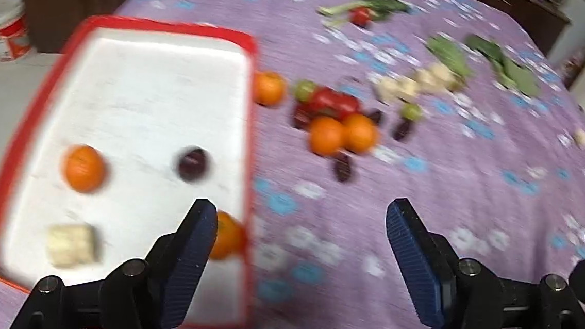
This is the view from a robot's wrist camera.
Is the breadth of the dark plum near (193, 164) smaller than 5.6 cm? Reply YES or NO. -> YES
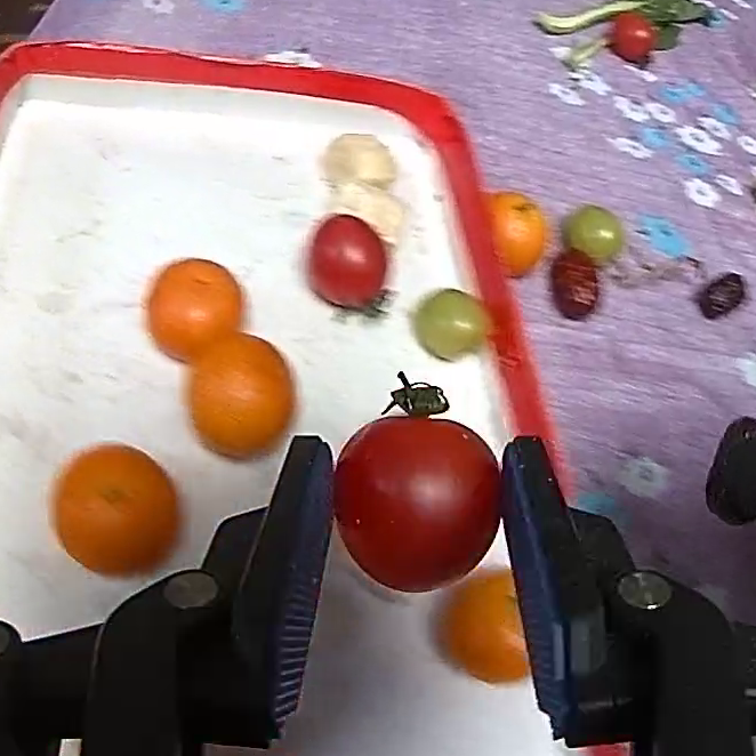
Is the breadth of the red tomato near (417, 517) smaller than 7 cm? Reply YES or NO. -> YES
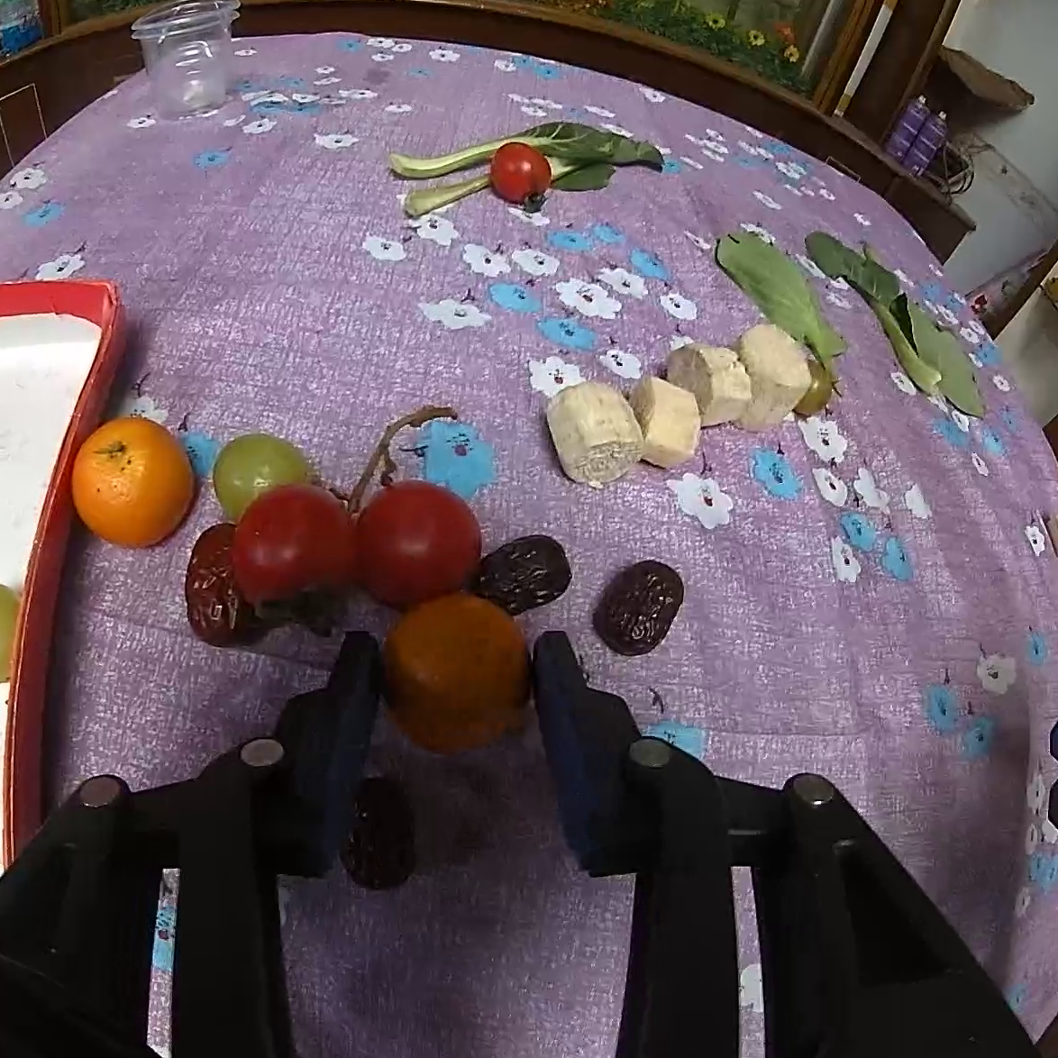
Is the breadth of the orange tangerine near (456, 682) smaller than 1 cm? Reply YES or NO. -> NO
